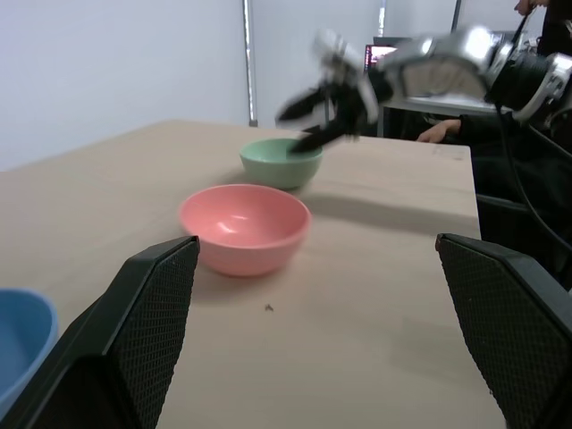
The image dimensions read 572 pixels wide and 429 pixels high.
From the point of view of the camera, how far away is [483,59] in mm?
350

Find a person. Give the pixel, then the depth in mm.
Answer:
(438, 135), 1045 mm

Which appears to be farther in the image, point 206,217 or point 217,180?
point 217,180

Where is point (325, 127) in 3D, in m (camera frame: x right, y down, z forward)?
(0.047, -0.105, 0.418)

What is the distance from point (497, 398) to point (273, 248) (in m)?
0.24

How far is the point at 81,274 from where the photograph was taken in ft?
1.16

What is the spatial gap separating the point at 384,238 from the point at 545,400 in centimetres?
34.9

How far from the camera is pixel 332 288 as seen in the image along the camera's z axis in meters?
0.33

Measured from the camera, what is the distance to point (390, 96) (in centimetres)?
39.4

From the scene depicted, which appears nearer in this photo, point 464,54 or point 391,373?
point 391,373

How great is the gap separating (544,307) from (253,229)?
0.35m

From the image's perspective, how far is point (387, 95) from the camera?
39.3 centimetres

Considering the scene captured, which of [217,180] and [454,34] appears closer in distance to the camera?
[454,34]

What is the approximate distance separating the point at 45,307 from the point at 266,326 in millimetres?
154

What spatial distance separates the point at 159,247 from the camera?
0.291 feet

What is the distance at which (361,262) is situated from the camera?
1.188ft

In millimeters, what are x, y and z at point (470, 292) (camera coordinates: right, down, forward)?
(45, 19, 85)

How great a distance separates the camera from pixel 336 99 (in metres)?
0.40
